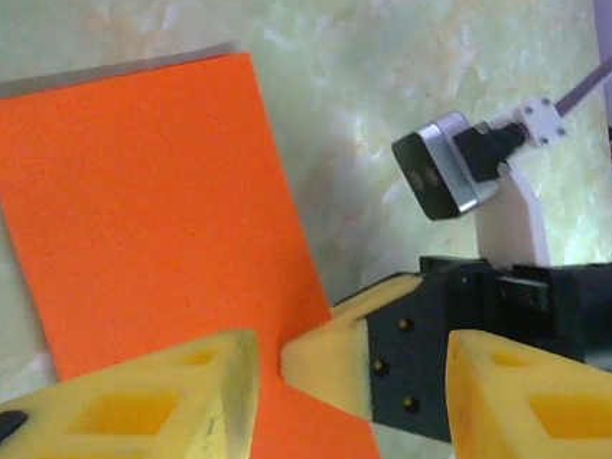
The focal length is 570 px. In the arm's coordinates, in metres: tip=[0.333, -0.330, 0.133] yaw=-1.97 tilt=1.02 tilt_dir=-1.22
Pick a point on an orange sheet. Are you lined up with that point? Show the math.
Orange sheet: pixel (145, 197)
Spot straight below the gripper: (54, 268)
Gap right in the image ~ 0.028 m
Gap up in the image ~ 0.023 m
Image right, in the arm's axes = (cos(yaw), sin(yaw)) = (cos(-1.97), sin(-1.97)) = (-0.389, -0.921)
Image up, in the arm's axes = (-sin(yaw), cos(yaw)) = (0.921, -0.389)
Move = gap right * image right + gap up * image up = 0.028 * (-0.389, -0.921) + 0.023 * (0.921, -0.389) = (0.010, -0.035) m
New position = tip + move = (0.333, -0.330) + (0.010, -0.035) = (0.343, -0.365) m
Distance to move = sqrt(0.010**2 + (-0.035)**2) = 0.036 m
Lined up (within 0.02 m)? 0.036 >= 0.02, so no
